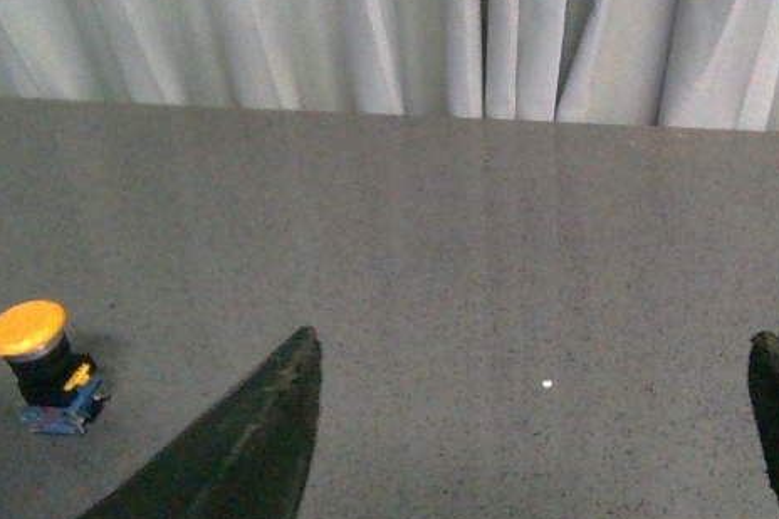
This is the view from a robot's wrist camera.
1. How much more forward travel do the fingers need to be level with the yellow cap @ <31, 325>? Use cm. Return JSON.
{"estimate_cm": 18.7}
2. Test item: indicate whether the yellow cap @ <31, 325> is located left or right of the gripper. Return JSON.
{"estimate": "left"}
